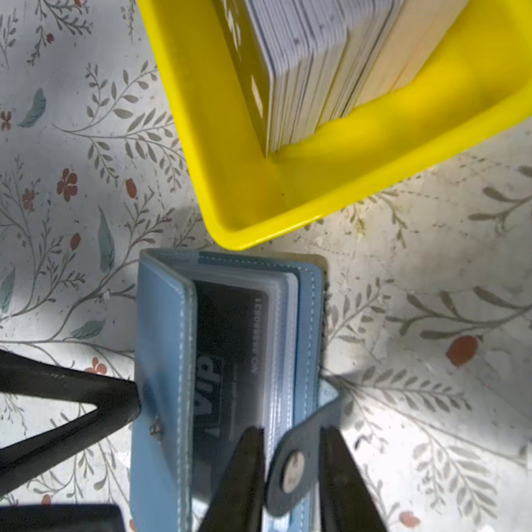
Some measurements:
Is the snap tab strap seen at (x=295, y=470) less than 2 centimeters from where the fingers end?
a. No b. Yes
b.
